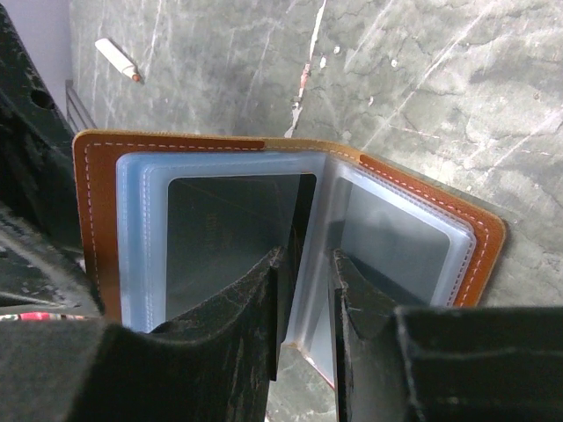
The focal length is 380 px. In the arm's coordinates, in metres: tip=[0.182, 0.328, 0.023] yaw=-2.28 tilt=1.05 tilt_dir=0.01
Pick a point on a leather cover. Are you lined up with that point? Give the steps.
Leather cover: pixel (99, 145)
Where the gripper would land if lowered vertically: (322, 253)
Error right in the picture ≈ -0.015 m
Error up in the picture ≈ 0.042 m
Picture right, in the arm's axes = (cos(yaw), sin(yaw)) = (cos(-2.28), sin(-2.28)) = (-0.651, -0.759)
Picture up, in the arm's axes = (-sin(yaw), cos(yaw)) = (0.759, -0.651)
Move = error right × picture right + error up × picture up = -0.015 × (-0.651, -0.759) + 0.042 × (0.759, -0.651) = (0.042, -0.016) m
Target = tip + move = (0.182, 0.328) + (0.042, -0.016) = (0.224, 0.312) m
Distance to move = √(0.042² + (-0.016)²) = 0.045 m
Lined up (within 0.02 m)? 0.045 ≥ 0.02, so no
